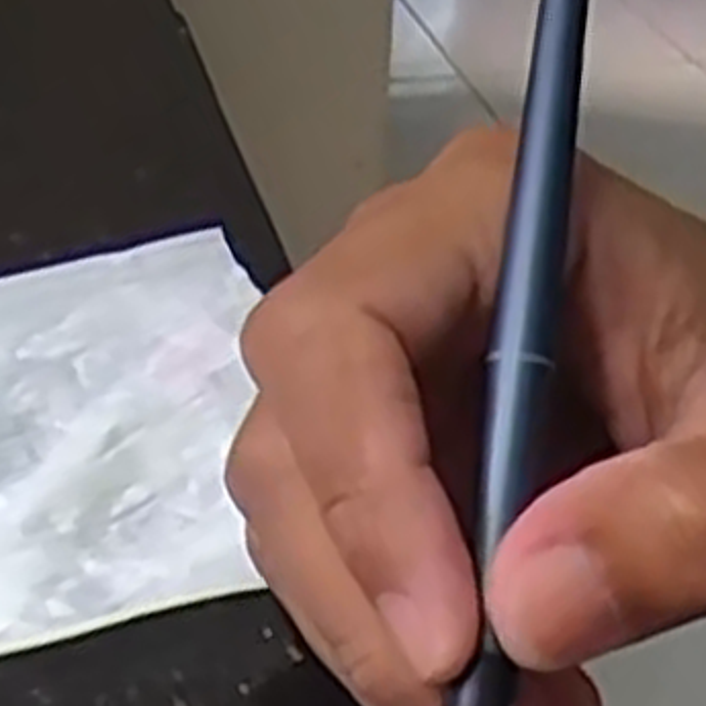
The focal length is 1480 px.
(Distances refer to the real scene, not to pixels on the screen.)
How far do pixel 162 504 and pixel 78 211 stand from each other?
11.9cm

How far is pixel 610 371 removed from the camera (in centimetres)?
20.6

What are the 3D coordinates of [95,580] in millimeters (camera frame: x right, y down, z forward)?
(-41, 36, 232)

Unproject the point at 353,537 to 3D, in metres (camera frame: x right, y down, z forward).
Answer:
(0.000, 0.022, 0.177)

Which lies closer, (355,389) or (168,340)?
(355,389)

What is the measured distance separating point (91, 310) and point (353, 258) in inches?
4.91

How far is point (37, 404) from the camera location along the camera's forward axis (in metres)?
0.270

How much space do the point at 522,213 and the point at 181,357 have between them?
0.350 ft

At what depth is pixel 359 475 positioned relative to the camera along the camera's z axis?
0.174 m

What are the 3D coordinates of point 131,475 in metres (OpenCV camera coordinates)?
(-0.038, 0.021, 0.254)

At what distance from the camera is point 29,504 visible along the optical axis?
244mm

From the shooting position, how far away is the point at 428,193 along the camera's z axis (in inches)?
7.75

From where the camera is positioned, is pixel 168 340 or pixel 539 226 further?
pixel 168 340

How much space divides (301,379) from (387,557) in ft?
0.078

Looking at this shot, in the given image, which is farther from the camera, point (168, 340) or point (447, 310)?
point (168, 340)

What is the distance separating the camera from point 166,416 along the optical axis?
10.43 inches

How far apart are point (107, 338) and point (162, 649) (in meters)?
0.085

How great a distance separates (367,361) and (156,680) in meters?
0.069

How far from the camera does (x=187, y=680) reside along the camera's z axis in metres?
0.218

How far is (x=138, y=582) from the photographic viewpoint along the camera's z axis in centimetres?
23.1

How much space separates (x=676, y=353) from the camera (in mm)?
205
